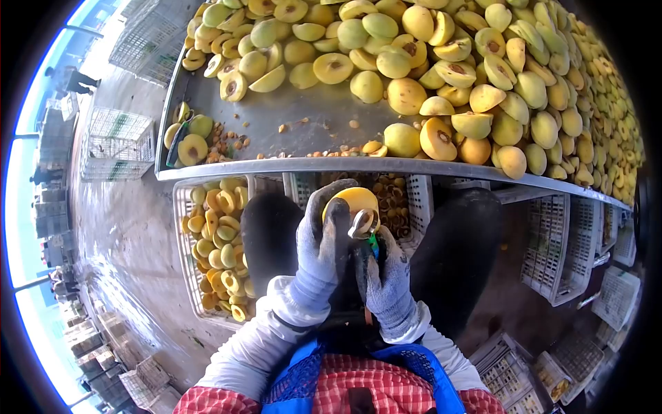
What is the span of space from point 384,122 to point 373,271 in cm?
26.2

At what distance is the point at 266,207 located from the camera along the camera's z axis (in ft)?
1.456

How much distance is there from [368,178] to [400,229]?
0.207m

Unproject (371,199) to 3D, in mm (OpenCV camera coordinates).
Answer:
(44, -15, 218)

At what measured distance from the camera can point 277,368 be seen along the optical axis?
26.4 cm

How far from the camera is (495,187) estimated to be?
0.648 meters

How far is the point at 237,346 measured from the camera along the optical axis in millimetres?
241

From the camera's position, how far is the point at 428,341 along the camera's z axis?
0.792ft

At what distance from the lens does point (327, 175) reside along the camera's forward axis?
0.752m

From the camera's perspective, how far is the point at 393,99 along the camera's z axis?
319 mm

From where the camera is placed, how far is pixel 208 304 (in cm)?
66.9

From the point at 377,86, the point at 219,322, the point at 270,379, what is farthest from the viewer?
the point at 219,322

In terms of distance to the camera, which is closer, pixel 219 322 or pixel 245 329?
pixel 245 329

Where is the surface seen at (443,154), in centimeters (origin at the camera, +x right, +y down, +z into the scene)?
(17.8, -9.4, 28.7)

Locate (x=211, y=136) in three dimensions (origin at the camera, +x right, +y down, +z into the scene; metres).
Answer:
(-0.266, -0.177, 0.405)

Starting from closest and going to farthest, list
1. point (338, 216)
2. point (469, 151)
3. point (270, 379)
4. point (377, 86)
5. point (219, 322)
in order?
point (338, 216)
point (270, 379)
point (469, 151)
point (377, 86)
point (219, 322)

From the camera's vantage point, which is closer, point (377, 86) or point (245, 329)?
point (245, 329)

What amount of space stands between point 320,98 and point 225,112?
8.78 inches

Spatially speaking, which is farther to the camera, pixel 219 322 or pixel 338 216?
pixel 219 322

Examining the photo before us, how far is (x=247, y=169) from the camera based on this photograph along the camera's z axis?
0.339 metres

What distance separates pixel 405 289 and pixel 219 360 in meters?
0.286

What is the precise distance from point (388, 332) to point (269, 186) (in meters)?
0.557

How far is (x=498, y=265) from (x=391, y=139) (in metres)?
0.716
